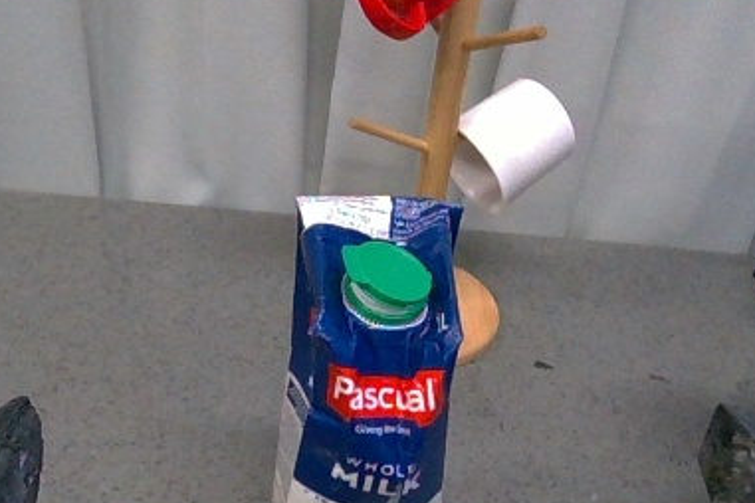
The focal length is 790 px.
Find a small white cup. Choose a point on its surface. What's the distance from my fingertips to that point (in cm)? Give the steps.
Where the fingertips would meet: pixel (372, 427), depth ≈ 10.2 cm
Small white cup: pixel (516, 133), depth ≈ 50.9 cm
Ahead = object depth - fingertip depth = 50.9 - 10.2 = 40.7 cm
Right of the fingertips ≈ 13.4 cm
Down from the fingertips ≈ -11.5 cm
Distance = √(ahead² + right² + down²) = √(40.7² + 13.4² + (-11.5)²) = 44.4 cm
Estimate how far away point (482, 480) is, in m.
0.466
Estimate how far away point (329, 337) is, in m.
0.273
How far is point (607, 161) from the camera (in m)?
0.675
